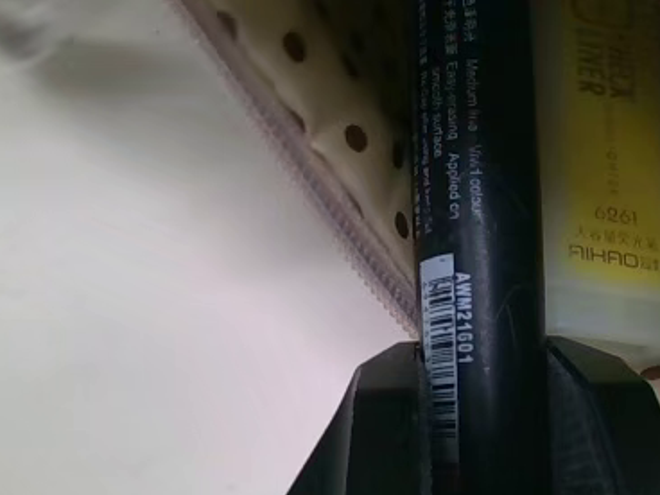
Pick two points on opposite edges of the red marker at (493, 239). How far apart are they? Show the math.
Real size: about 1.6 cm
Edges: (417, 243), (539, 237)
Apparent size = sqrt((539 - 417)^2 + (243 - 237)^2) = 122 px
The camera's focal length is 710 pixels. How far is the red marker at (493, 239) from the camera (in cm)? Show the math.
Distance from the camera = focal length * real size / apparent size = 710 * 1.6 / 122 = 9.3 cm
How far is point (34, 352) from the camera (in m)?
0.122
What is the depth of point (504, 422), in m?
0.089
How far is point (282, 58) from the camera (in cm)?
9.9
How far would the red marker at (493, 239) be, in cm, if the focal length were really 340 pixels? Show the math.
Distance from the camera = focal length * real size / apparent size = 340 * 1.6 / 122 = 4.5 cm
